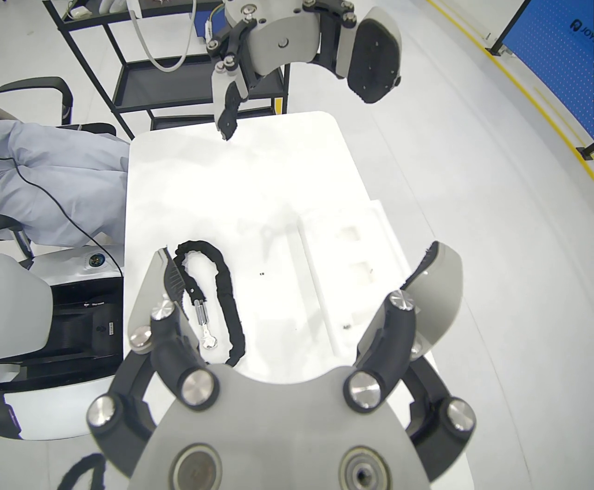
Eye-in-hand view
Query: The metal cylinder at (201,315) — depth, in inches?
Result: It's roughly 17.6 in from the lens.
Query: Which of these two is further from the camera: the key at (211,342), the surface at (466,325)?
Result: The surface at (466,325), by depth.
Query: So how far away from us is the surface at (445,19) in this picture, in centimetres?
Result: About 251.8 cm from the camera.
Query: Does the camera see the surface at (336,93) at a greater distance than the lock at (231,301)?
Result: Yes.
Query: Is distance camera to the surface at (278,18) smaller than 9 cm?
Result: No.
